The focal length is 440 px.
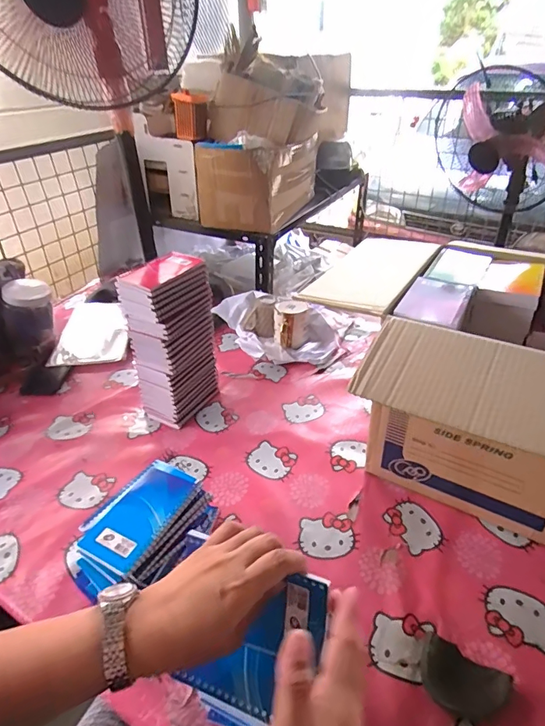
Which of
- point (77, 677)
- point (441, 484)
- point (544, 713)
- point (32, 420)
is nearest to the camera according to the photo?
point (77, 677)

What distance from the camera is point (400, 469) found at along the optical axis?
27.25 inches

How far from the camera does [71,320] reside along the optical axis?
119.5 cm

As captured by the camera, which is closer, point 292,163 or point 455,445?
point 455,445

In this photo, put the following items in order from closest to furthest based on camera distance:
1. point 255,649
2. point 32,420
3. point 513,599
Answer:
point 255,649 → point 513,599 → point 32,420

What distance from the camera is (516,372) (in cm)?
48.1

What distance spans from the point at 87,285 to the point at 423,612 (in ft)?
3.84

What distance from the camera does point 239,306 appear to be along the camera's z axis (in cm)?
113.8

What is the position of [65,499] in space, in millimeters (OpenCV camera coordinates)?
(-327, 217, 700)

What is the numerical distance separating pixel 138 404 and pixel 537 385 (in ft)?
2.23

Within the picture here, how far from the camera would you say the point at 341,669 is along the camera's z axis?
0.29m

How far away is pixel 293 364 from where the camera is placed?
0.98 metres

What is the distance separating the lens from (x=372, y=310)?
613 mm

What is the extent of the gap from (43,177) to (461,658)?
130.8 centimetres

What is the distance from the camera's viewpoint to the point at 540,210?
5.160ft

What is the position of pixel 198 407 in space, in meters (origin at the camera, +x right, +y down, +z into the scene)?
(-0.145, 0.088, 0.871)

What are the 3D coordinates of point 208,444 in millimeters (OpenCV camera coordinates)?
(-115, 147, 794)

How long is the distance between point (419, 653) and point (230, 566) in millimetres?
328

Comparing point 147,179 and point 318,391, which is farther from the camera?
point 147,179

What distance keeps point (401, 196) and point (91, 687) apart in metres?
2.05

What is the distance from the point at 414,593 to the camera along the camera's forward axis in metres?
0.57

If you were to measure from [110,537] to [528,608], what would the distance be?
0.52 m

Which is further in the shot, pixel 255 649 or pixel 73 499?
pixel 73 499
